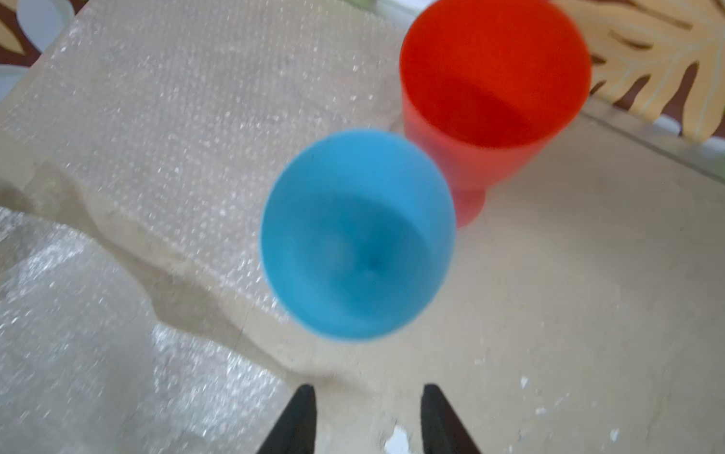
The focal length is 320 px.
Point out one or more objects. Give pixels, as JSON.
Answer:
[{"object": "red wine glass", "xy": [496, 70]}]

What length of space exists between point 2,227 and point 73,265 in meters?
0.062

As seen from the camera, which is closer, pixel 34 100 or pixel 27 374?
pixel 27 374

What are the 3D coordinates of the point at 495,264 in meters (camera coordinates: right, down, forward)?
(0.118, 0.030, 0.286)

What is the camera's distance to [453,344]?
0.276 meters

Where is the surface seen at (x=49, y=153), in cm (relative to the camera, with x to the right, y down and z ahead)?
(-34.3, -7.6, 35.7)

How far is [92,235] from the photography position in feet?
1.084

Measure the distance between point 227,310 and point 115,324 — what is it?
108 millimetres

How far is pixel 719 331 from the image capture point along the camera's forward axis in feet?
0.846

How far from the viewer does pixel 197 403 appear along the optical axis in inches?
11.23

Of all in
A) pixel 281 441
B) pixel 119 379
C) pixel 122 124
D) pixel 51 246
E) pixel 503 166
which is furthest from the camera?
pixel 122 124

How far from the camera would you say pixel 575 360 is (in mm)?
264

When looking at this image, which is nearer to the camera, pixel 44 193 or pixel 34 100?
pixel 44 193

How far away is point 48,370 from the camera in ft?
1.000

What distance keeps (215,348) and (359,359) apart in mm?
129

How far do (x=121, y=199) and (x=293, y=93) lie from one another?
0.671 feet

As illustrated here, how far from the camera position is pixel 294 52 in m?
0.354

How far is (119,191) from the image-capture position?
0.338 metres
